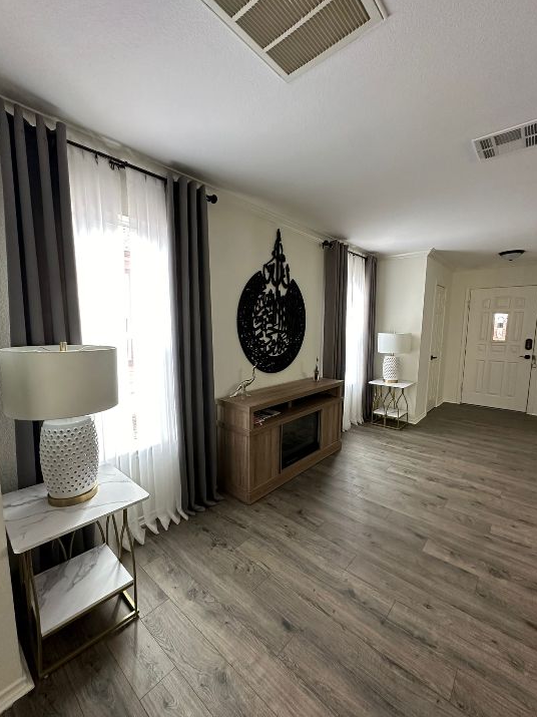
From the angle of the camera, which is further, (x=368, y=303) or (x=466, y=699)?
(x=368, y=303)

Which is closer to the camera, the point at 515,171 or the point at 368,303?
the point at 515,171

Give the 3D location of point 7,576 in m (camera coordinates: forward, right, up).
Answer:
(1.15, -0.99, -0.82)

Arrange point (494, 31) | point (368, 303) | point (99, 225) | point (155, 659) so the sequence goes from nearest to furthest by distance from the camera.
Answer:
point (494, 31), point (155, 659), point (99, 225), point (368, 303)

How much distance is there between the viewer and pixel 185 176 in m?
2.16

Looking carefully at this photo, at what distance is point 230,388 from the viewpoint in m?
2.76

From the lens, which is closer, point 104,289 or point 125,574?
point 125,574

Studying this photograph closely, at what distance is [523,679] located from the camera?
127 cm

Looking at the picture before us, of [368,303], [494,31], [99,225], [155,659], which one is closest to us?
[494,31]

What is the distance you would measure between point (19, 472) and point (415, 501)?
2.74 metres

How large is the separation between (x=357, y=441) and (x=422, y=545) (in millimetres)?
1849

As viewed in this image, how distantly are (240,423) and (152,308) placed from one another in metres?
1.10

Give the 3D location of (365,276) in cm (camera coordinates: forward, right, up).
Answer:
(453, 141, 119)

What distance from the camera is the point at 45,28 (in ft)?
3.70

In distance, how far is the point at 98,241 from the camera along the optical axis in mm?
1836

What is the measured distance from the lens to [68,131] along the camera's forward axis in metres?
1.72

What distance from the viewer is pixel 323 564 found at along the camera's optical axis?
6.15 ft

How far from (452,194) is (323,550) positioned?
2.82m

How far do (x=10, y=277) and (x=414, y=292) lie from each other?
4.51 metres

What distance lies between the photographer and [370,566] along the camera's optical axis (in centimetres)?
187

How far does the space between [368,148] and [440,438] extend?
3.54 m

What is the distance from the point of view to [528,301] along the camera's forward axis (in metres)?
5.11

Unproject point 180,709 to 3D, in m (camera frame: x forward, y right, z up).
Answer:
(1.14, -0.33, -1.33)
